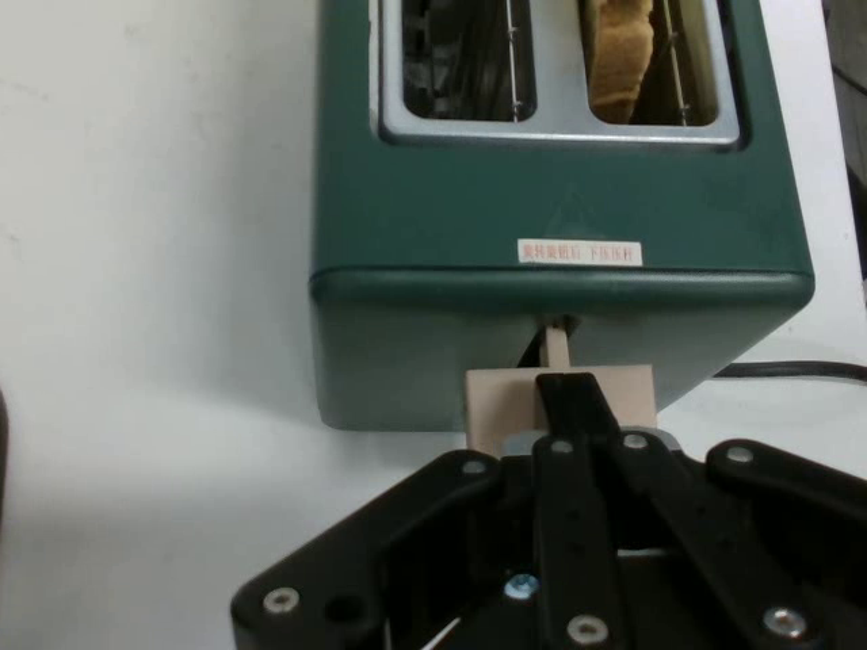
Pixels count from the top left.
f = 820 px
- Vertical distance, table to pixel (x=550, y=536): 21.6 cm
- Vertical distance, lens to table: 33.2 cm
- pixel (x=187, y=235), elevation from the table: 0.0 cm
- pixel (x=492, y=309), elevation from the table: 15.0 cm
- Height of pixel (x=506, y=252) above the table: 15.9 cm
